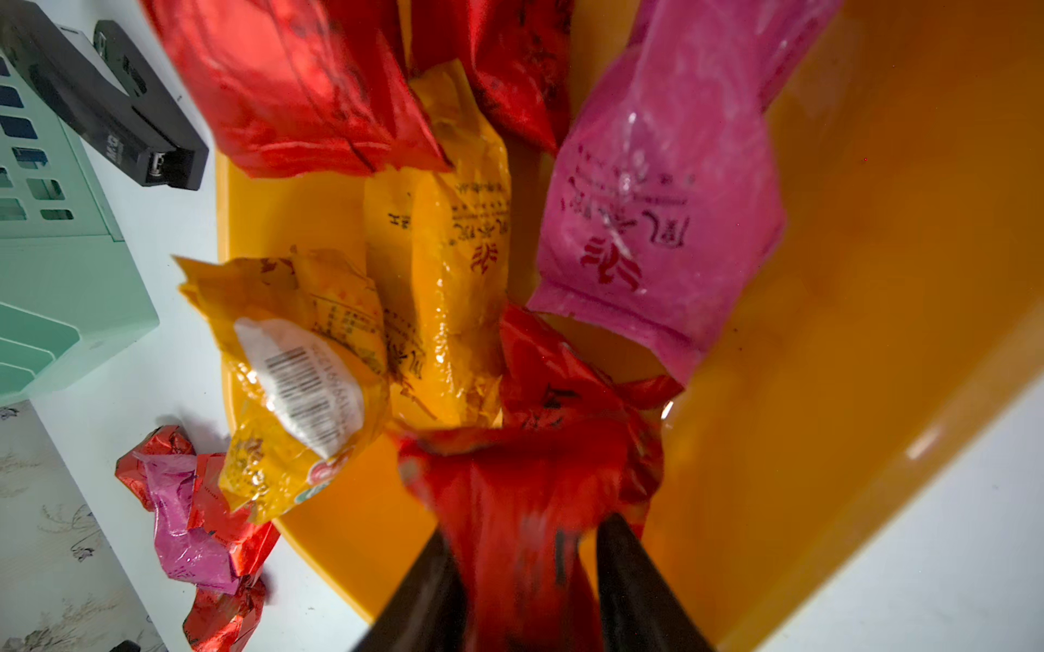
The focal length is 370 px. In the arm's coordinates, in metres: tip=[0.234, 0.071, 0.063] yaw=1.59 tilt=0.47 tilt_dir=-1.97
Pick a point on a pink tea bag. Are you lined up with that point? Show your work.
Pink tea bag: pixel (665, 215)
Going straight down, the gripper lands at: (586, 421)
Gap right in the image ≈ 0.025 m
Gap up in the image ≈ 0.075 m
Image right, in the arm's axes = (cos(yaw), sin(yaw)) = (cos(1.59), sin(1.59)) = (-0.019, 1.000)
Image up, in the arm's axes = (-sin(yaw), cos(yaw)) = (-1.000, -0.019)
Move = gap right × image right + gap up × image up = 0.025 × (-0.019, 1.000) + 0.075 × (-1.000, -0.019) = (-0.075, 0.024) m
Goal = tip + move = (0.234, 0.071) + (-0.075, 0.024) = (0.159, 0.095) m
Length of the move = √((-0.075)² + 0.024²) = 0.079 m
Lined up (within 0.02 m)? 0.079 ≥ 0.02, so no
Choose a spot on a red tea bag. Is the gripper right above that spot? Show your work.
Red tea bag: pixel (509, 39)
Going straight down, the gripper lands at: (586, 421)
Gap right in the image ≈ -0.014 m
Gap up in the image ≈ 0.111 m
Image right, in the arm's axes = (cos(yaw), sin(yaw)) = (cos(1.59), sin(1.59)) = (-0.019, 1.000)
Image up, in the arm's axes = (-sin(yaw), cos(yaw)) = (-1.000, -0.019)
Move = gap right × image right + gap up × image up = -0.014 × (-0.019, 1.000) + 0.111 × (-1.000, -0.019) = (-0.111, -0.016) m
Goal = tip + move = (0.234, 0.071) + (-0.111, -0.016) = (0.123, 0.055) m
Length of the move = √((-0.111)² + (-0.016)²) = 0.112 m
Lined up (within 0.02 m)? 0.112 ≥ 0.02, so no
